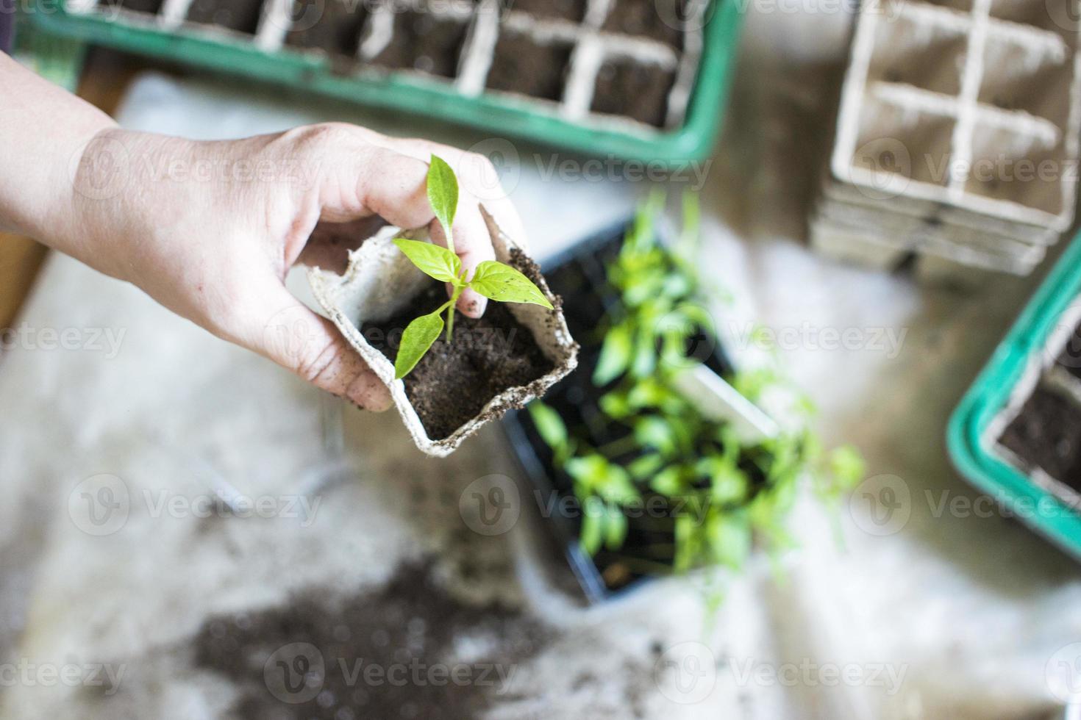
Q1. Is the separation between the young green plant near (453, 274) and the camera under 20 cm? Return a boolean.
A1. False

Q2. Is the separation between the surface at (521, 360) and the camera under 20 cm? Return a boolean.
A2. False

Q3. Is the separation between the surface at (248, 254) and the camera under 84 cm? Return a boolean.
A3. True

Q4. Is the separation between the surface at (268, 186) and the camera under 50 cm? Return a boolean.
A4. True

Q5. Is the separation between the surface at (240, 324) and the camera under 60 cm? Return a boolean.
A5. True

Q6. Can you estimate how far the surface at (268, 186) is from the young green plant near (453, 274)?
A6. Around 0.077 m.

